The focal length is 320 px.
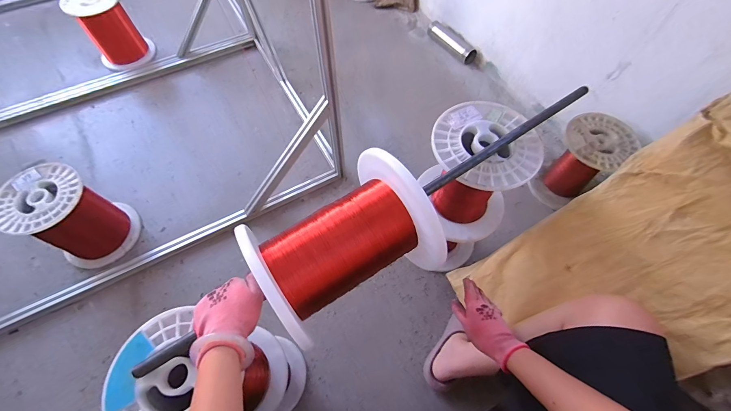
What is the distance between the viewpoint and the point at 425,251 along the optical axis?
485mm

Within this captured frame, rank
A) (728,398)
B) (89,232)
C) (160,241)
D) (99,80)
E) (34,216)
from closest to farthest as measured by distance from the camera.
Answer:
(728,398) → (34,216) → (89,232) → (160,241) → (99,80)

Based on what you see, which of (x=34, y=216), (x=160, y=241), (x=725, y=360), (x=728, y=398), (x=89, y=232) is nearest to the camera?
(x=725, y=360)

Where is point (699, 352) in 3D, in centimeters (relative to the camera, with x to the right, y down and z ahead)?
(49.7, 21.9, 48.0)

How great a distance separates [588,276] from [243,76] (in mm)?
1338

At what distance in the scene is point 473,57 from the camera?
1299 millimetres

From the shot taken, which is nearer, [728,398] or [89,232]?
[728,398]

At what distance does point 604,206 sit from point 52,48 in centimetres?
203.3

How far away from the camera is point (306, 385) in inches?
31.01

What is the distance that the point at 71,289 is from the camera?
90.1cm

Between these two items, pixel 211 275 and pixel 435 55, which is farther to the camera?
pixel 435 55

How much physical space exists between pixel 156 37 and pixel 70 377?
129.8 cm

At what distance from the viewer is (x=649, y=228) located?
20.00 inches

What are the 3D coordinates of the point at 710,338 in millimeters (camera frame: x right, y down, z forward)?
(505, 195, 472)

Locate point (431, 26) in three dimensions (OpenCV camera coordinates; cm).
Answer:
(28.6, -77.1, 138.7)

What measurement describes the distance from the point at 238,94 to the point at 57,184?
0.669m

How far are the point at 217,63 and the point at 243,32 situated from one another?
7.78 inches

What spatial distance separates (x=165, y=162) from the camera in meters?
1.122

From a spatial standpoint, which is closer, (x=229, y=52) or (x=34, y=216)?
(x=34, y=216)

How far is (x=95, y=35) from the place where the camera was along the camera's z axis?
1228 mm

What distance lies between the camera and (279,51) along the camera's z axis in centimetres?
137.6

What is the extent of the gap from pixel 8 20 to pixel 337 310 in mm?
2058

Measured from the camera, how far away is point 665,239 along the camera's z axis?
0.499 m
